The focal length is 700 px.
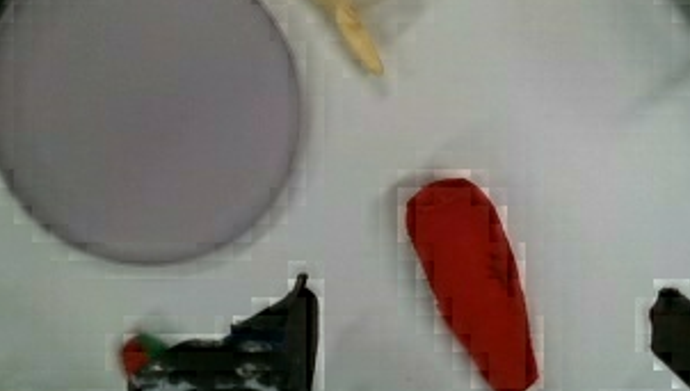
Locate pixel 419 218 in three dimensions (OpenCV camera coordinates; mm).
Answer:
(54, 17, 515)

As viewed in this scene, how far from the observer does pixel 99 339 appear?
541 mm

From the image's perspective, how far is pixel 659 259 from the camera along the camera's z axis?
548 millimetres

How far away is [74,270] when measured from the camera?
541mm

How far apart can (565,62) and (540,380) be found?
245 millimetres

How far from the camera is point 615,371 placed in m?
0.547

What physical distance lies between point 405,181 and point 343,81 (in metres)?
0.090

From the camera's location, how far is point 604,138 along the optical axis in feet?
1.806

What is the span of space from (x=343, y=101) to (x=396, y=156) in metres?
0.058

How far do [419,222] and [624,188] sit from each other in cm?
16.8

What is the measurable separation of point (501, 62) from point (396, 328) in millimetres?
220

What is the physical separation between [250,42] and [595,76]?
26.7 cm

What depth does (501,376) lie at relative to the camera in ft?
1.702

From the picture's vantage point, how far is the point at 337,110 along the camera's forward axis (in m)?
0.537

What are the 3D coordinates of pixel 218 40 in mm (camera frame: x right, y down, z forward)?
(-90, -111, 499)

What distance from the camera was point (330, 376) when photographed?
0.542 meters

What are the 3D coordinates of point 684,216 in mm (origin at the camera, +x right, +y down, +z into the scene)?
(263, 16, 549)

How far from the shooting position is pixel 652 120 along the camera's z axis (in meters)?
0.551
